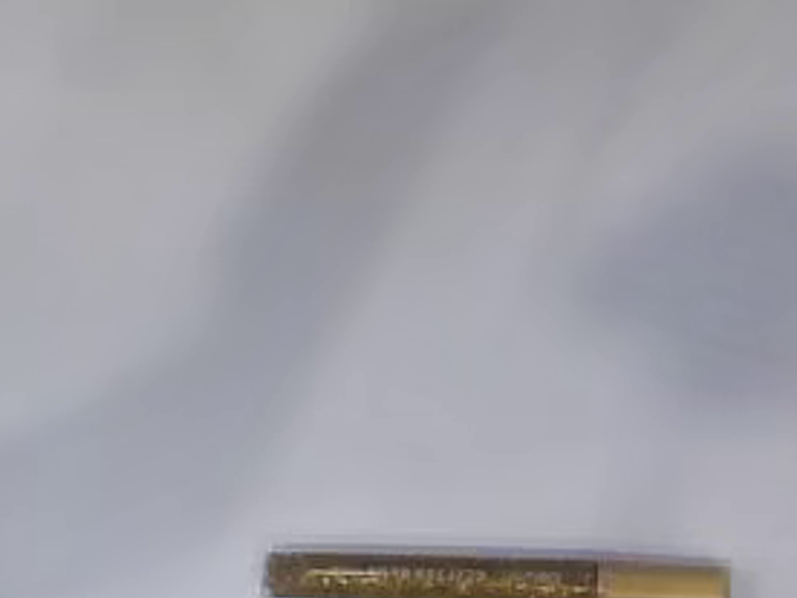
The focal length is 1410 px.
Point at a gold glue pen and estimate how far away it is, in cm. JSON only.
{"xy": [498, 579], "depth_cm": 39.5}
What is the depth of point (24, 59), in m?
0.487
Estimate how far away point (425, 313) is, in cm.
42.3
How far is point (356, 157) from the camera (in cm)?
43.6
